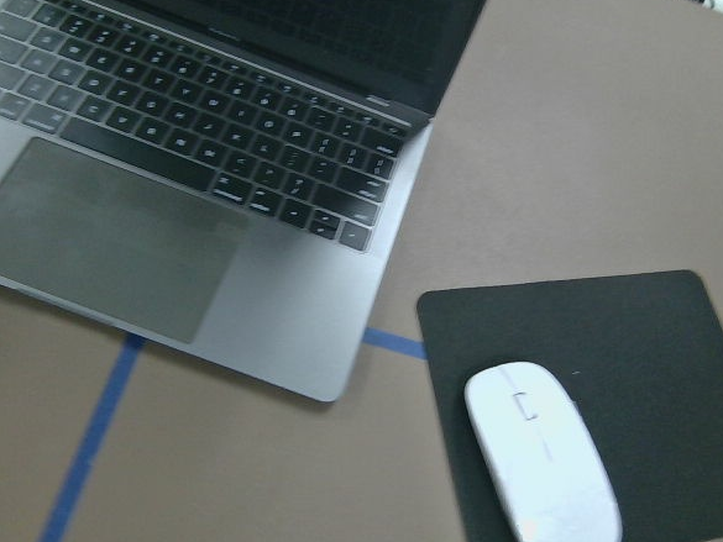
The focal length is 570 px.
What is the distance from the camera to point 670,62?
1.432 ft

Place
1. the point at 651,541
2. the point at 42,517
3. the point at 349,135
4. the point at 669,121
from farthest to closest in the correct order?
the point at 669,121 > the point at 349,135 > the point at 651,541 > the point at 42,517

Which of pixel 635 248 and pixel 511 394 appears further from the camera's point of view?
pixel 635 248

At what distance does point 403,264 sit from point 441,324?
42mm

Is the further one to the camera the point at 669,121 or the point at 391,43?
the point at 669,121

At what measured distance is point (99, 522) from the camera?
283 millimetres

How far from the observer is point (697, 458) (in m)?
0.328

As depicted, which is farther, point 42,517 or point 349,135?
point 349,135

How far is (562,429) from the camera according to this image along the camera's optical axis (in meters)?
0.314

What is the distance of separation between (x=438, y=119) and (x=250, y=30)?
138 millimetres

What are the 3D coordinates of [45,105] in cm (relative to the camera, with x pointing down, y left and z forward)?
(-10.3, 19.6, 35.9)

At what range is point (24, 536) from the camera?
0.909 ft

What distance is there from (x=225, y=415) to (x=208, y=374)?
0.079 feet

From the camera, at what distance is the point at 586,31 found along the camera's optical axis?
1.437 ft

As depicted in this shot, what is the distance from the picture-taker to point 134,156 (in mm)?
352

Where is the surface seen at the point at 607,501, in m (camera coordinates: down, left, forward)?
(0.123, -0.131, 0.302)

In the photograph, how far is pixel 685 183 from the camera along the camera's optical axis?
0.398 metres

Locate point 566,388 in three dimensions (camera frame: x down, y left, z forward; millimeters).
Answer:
(69, -120, 334)

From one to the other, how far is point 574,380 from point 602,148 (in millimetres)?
170

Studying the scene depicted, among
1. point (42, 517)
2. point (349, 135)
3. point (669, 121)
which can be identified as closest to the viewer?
point (42, 517)

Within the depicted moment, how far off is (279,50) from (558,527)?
0.335m

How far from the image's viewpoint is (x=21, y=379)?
30.2 centimetres

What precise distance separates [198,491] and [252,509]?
29 mm
